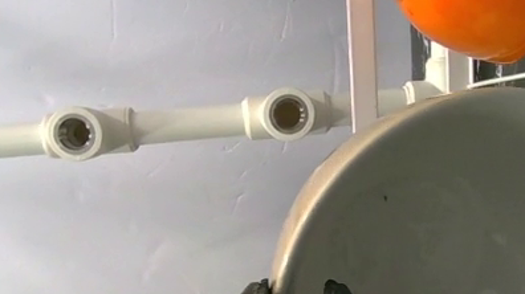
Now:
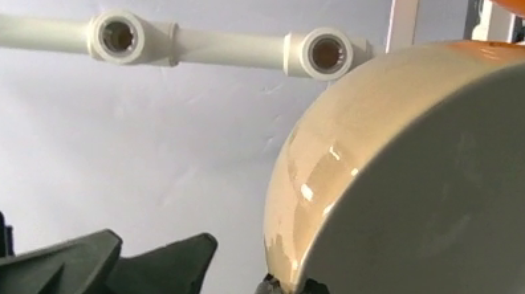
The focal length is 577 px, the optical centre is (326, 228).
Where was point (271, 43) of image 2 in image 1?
[229, 110]
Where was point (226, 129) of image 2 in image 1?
[192, 194]
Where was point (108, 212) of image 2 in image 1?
out of view
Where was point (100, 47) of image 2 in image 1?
[56, 146]
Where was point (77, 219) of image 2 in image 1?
out of view
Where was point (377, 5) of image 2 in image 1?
[321, 48]
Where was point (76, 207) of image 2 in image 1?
out of view
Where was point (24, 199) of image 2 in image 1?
out of view
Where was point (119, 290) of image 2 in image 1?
out of view
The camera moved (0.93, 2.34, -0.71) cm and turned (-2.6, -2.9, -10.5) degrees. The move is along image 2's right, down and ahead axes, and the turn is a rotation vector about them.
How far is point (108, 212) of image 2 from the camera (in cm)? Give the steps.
Same point in image 1: out of view, so can't triangulate
Estimated depth: about 72.6 cm
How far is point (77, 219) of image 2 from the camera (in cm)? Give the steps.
Same point in image 1: out of view, so can't triangulate
Estimated depth: about 72.9 cm
